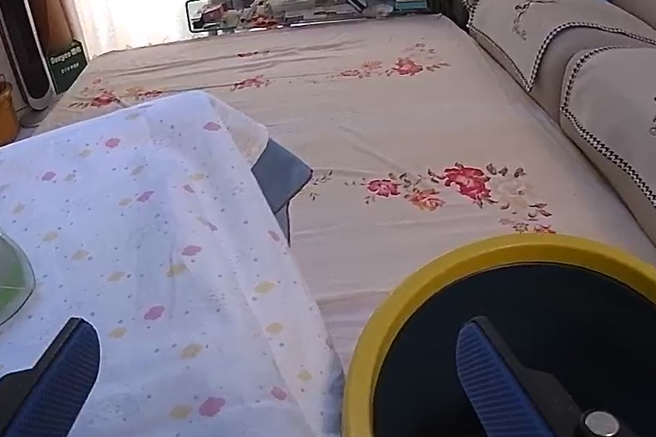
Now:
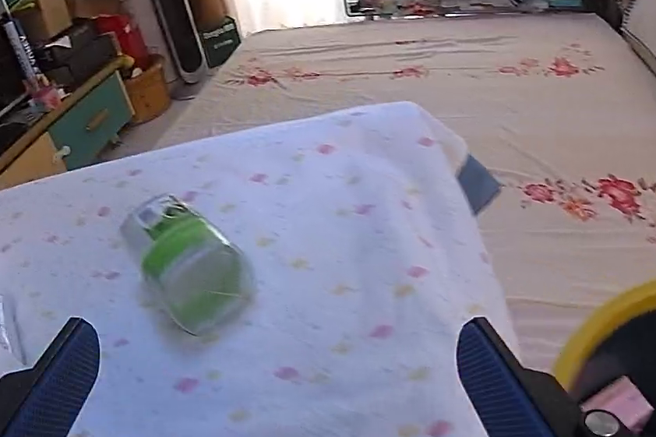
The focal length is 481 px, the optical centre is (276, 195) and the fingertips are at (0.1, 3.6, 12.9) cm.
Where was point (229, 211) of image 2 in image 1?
[20, 211]
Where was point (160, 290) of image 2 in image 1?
out of view
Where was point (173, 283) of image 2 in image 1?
out of view
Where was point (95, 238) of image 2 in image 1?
out of view
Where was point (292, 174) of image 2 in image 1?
[79, 170]
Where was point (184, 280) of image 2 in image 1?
out of view
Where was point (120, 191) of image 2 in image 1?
out of view
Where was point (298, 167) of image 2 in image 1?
[85, 162]
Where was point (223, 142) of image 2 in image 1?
[19, 146]
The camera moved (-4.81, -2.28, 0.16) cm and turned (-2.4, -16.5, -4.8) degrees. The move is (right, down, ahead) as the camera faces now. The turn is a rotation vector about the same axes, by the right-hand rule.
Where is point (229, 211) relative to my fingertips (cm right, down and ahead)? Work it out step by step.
In image 1: (20, 211)
Lens distortion: too large to triangulate
Estimated depth: about 31.1 cm
Right of the camera = (x - centre x) * depth / focal length = (229 - 276) * 31.1 / 481 = -3.0 cm
Down from the camera = (y - centre y) * depth / focal length = (211 - 195) * 31.1 / 481 = 1.0 cm
From the fingertips = (right, down, depth) - fingertips = (-3.0, 1.0, 31.1) - (0.1, 3.6, 12.9) = (-3.1, -2.6, 18.2) cm
Between the fingers? no
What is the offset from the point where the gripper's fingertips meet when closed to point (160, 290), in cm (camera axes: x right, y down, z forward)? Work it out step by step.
In image 1: out of view, so can't triangulate
Estimated depth: about 23.3 cm
Right of the camera: about -5.9 cm
Down from the camera: about 4.8 cm
From the fingertips = (right, down, depth) - fingertips = (-5.9, 4.8, 23.3) - (0.1, 3.6, 12.9) = (-6.0, 1.2, 10.4) cm
Between the fingers? no
